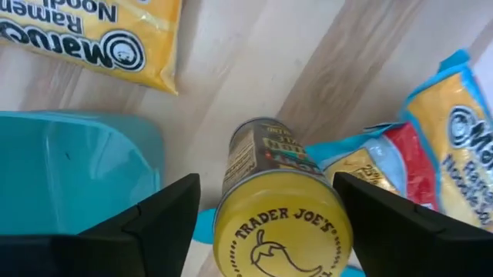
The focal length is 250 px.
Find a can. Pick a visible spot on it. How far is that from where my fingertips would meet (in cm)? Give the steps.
Where the fingertips would meet: at (271, 184), depth ≈ 11.0 cm
Can: at (283, 231), depth ≈ 7.7 cm
Forward = object depth − fingertip depth = 7.7 − 11.0 = -3.3 cm
Right of the fingertips ≈ 0.1 cm
Down from the fingertips ≈ 0.9 cm
Total distance = √(forward² + right² + down²) = √((-3.3)² + 0.1² + 0.9²) = 3.4 cm
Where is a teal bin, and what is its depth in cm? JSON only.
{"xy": [82, 160], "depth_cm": 18.0}
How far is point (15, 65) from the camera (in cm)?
16.1
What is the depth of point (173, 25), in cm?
13.9
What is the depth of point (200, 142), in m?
0.179
